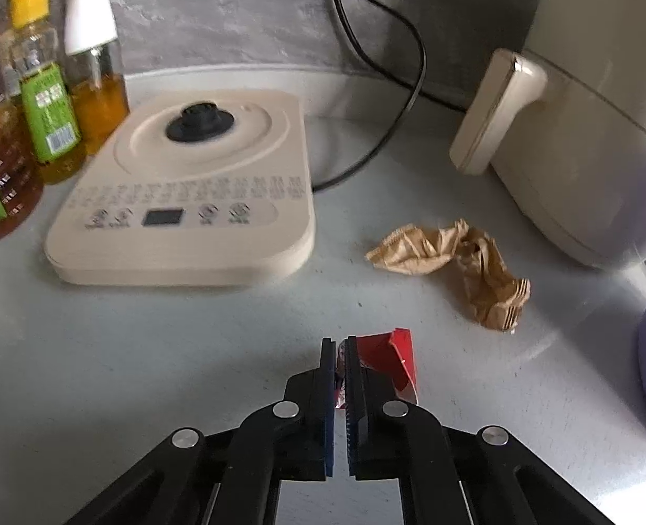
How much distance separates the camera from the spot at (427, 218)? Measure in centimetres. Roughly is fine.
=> 23
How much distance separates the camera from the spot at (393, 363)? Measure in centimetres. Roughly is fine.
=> 11
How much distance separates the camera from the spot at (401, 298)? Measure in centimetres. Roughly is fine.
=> 18
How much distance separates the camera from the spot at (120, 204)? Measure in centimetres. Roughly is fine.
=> 17
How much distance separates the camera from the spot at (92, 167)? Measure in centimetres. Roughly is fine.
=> 19
